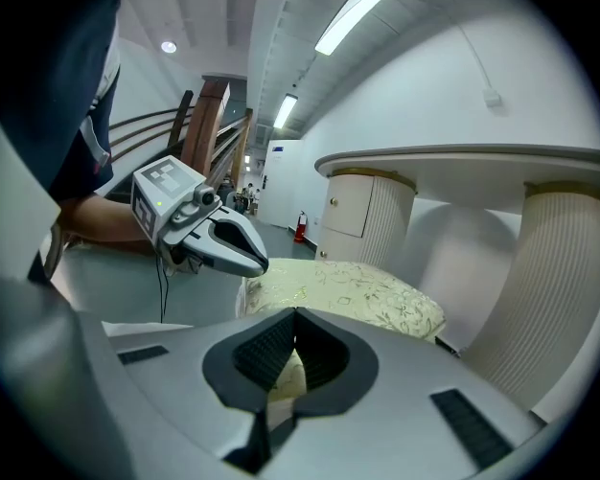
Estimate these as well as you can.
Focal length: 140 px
<question>What depth would a depth sensor at the camera report for the point at [275, 184]? Reply in plain English.</question>
<answer>Measured from the camera, the point at [275, 184] is 10.5 ft away.</answer>
<question>depth check: the point at [426, 217] vs the point at [404, 245], which is farther
Reply in plain English.</question>
<answer>When the point at [426, 217] and the point at [404, 245] are compared by camera distance, the farther is the point at [404, 245].</answer>
<question>The point at [310, 166] — depth? Reply in plain English.</question>
<answer>From the lens, the point at [310, 166] is about 7.7 ft away.</answer>
<question>Is it the case that the point at [355, 239] is closer to the camera than the point at [330, 123]?</question>
<answer>yes</answer>
<question>how far is it the point at [330, 123] to the point at [310, 166]
Reply in plain English.</question>
<answer>The distance of the point at [330, 123] from the point at [310, 166] is about 2.6 ft.</answer>
<question>So how far away from us is the point at [291, 220] in this picture? Reply in plain English.</question>
<answer>The estimated depth of the point at [291, 220] from the camera is 10.1 ft.</answer>
<question>If you stretched a string from the point at [404, 245] straight to the point at [275, 184], how long would it be? Reply in plain English.</question>
<answer>Measured point to point, the point at [404, 245] and the point at [275, 184] are 9.9 ft apart.</answer>
